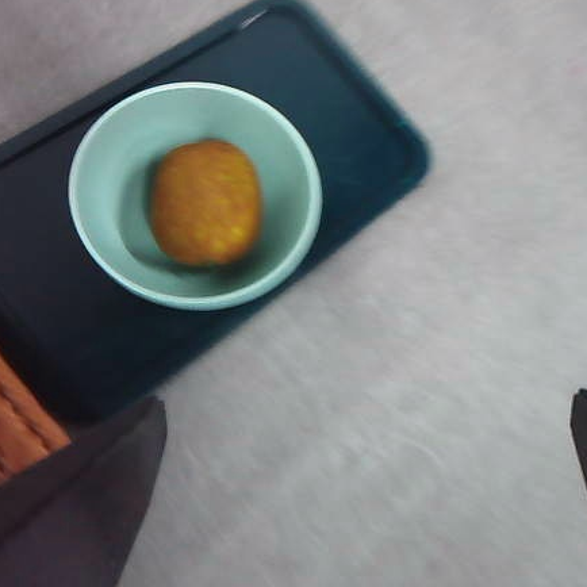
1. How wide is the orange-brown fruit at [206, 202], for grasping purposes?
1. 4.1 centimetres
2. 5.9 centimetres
2. 5.9 centimetres
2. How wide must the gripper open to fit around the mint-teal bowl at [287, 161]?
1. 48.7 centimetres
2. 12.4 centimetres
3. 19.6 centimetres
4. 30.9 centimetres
2. 12.4 centimetres
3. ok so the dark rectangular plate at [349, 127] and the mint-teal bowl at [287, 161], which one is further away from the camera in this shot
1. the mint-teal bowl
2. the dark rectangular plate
2. the dark rectangular plate
